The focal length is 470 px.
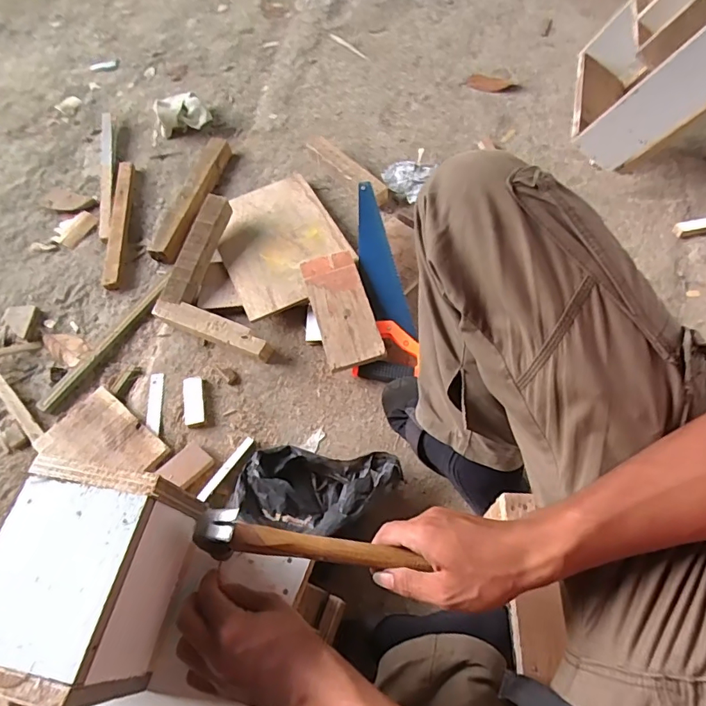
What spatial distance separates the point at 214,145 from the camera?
108.7 centimetres

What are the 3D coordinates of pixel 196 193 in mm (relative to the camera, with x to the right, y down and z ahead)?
(-338, -345, 1016)

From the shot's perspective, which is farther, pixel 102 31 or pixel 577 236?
pixel 102 31

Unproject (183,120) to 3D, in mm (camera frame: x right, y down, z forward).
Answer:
(-413, -566, 1149)

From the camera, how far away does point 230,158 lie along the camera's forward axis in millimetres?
1137

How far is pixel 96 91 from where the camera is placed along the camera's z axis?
1.325m

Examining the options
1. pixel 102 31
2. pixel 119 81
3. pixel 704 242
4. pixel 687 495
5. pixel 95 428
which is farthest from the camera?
pixel 102 31

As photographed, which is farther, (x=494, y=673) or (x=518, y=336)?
(x=494, y=673)

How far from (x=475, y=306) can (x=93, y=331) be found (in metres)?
0.810

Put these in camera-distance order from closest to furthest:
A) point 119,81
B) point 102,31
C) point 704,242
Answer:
point 704,242 → point 119,81 → point 102,31

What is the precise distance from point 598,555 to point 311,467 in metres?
0.468

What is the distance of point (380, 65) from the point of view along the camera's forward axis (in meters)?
1.295

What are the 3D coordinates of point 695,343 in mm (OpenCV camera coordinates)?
(266, -7, 366)

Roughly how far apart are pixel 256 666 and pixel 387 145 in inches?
42.27

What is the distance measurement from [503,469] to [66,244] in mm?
1027

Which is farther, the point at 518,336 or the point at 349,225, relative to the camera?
the point at 349,225

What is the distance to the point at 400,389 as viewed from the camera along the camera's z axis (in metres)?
0.772

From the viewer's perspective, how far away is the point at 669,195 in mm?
1000

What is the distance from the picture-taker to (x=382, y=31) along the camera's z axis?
1.364 metres

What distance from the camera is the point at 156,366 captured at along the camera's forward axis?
87.2cm

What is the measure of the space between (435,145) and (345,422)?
72.4cm

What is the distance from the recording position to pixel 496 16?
1380mm

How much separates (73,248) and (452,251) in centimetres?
96.3
